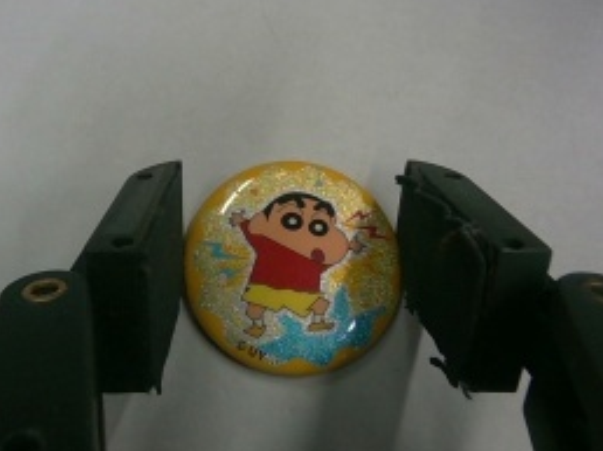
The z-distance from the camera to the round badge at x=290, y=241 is 10 cm.
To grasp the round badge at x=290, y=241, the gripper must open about 4 cm.
